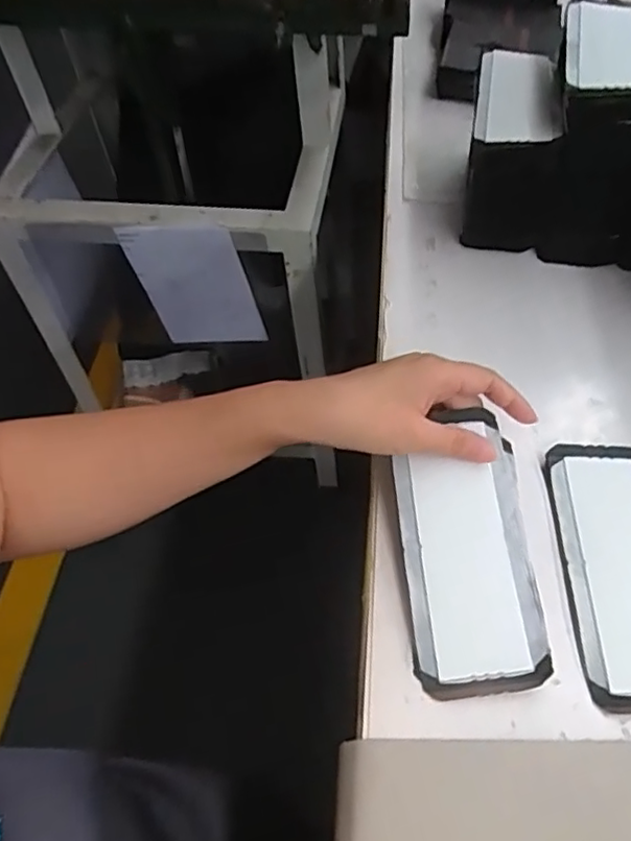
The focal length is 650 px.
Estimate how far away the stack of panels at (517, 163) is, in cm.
59.6
